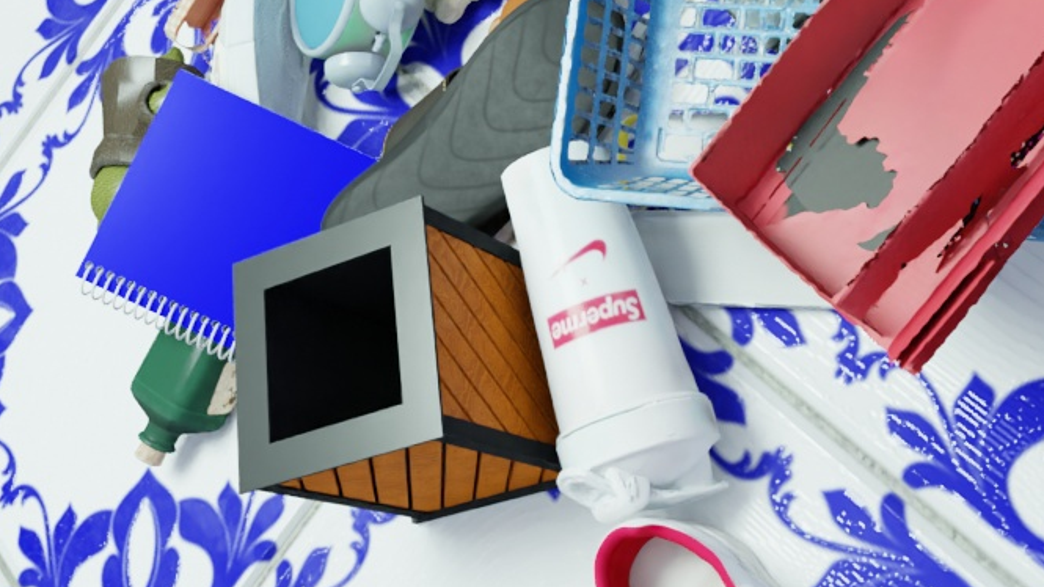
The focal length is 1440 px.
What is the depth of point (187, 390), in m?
1.020
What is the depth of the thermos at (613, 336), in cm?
86.5
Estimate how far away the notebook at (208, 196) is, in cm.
101.3
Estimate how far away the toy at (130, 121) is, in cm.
113.7
